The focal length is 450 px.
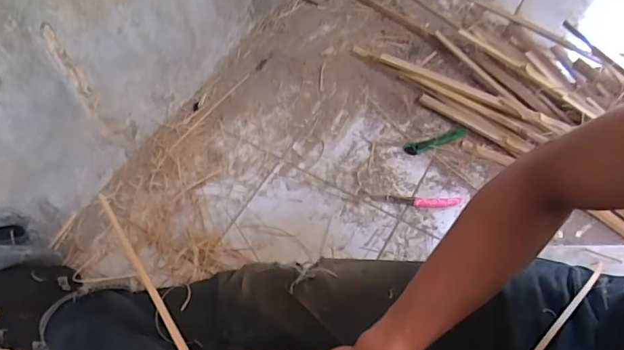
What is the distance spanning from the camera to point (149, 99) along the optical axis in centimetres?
101.5

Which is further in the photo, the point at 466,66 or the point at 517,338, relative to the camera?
the point at 466,66

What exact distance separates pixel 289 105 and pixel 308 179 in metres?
0.21

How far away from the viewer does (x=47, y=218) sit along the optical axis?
35.98 inches

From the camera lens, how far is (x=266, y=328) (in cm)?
62.0

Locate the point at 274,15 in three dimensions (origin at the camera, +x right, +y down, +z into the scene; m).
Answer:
(-0.108, -0.454, 1.268)

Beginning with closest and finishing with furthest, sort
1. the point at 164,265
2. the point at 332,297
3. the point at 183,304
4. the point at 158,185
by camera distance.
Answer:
1. the point at 332,297
2. the point at 183,304
3. the point at 164,265
4. the point at 158,185

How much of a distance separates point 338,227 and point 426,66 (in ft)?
1.58

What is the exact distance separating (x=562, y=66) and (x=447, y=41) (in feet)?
0.93

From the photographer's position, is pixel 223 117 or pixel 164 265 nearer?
pixel 164 265

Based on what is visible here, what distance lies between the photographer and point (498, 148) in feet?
3.28

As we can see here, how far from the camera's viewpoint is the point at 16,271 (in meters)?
0.72

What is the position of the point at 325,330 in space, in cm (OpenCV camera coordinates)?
(1.7, 20.2, 59.2)

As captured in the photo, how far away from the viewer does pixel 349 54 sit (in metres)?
1.18

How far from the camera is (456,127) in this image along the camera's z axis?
40.78 inches

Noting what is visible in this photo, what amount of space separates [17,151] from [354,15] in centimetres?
88.6

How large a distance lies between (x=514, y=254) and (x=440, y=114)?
649mm

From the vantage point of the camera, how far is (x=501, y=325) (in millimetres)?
511

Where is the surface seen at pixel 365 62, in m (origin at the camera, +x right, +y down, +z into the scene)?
(0.136, -0.287, 1.145)

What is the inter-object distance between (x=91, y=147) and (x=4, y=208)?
0.652 feet

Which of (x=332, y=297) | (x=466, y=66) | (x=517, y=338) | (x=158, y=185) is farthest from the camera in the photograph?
(x=466, y=66)

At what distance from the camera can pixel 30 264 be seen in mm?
737

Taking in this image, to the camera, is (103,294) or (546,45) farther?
(546,45)
